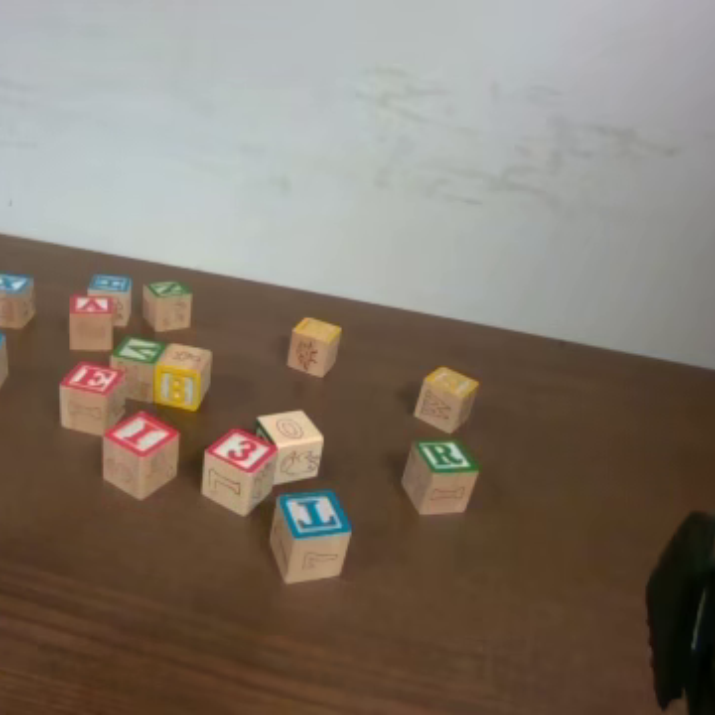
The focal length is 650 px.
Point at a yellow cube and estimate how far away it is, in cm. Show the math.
Position in the image: (183, 368)
Edge pixels: (176, 405), (188, 347)
Span in the image = √((188 − 176)² + (405 − 347)²) = 59 px
True span ≈ 4.0 cm
Distance = focal length × true span ÷ span in the image = 650 × 4.0 ÷ 59 = 44.1 cm
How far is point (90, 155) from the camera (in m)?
0.602
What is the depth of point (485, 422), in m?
0.474
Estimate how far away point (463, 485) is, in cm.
37.0
